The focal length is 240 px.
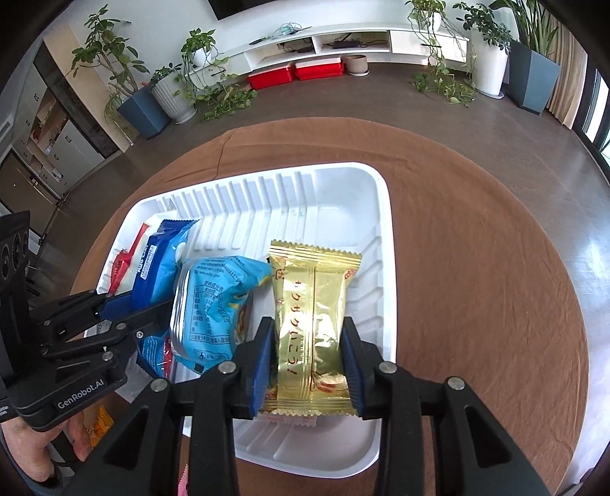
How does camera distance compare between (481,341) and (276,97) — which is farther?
(276,97)

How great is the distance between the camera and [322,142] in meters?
0.209

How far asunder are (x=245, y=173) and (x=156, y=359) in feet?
0.621

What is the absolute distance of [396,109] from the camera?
38.15 inches

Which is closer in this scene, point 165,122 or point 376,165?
point 376,165

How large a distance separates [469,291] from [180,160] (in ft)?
1.203

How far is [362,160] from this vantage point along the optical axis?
18.6 centimetres

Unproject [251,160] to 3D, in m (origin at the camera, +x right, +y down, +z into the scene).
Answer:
(-0.058, -0.110, 0.224)

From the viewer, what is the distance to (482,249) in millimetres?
125

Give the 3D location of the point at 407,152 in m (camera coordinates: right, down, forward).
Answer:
(0.092, -0.101, 0.179)

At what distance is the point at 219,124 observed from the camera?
130.8cm

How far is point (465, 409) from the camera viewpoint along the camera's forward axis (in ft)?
0.159

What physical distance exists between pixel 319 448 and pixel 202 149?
346 millimetres

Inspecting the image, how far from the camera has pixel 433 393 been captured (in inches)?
2.40

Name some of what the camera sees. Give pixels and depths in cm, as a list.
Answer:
- gold foil wafer packet (313, 305): 10.0 cm
- round brown-clothed table (477, 267): 12.2 cm
- white ribbed plastic tray (381, 214): 12.6 cm

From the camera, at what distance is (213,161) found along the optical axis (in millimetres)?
246

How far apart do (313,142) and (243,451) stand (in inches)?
10.06
